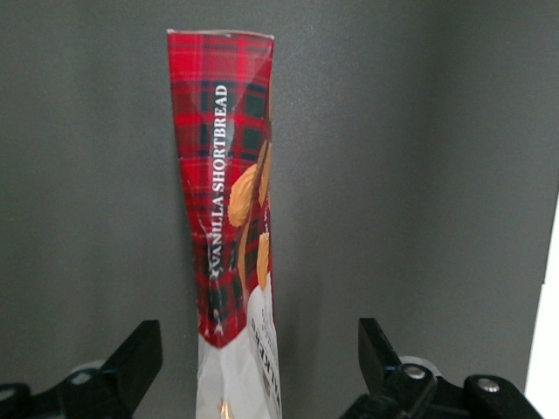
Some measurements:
Let me check the distance from the tray @ (543, 349) to the box @ (234, 218). Answer in a sentence. -> I'd say 302mm.
Can you see whether the tray @ (543, 349) or the box @ (234, 218) is farther from the camera? Answer in a sentence. -> The tray sits farther back.
The spot at pixel (119, 383) is how far from the camera? Tell me briefly. -> 112mm, roughly.
I need to know which is nearer the camera, the spot at pixel (362, 309) or the spot at pixel (49, 158). Tell me briefly. -> The spot at pixel (49, 158).
